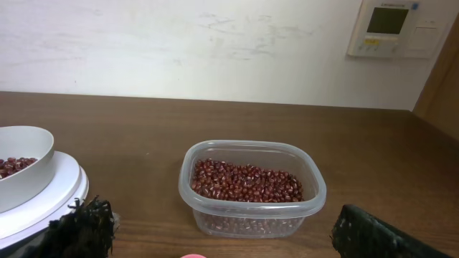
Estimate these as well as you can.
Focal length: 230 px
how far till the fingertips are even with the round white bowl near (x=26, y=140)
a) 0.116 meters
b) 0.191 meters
b)
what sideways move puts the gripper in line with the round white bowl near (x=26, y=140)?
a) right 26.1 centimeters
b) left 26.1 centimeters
b)
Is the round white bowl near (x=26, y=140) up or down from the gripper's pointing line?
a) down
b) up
a)
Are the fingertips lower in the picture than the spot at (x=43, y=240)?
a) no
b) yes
a)
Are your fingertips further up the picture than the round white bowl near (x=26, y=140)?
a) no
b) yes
a)
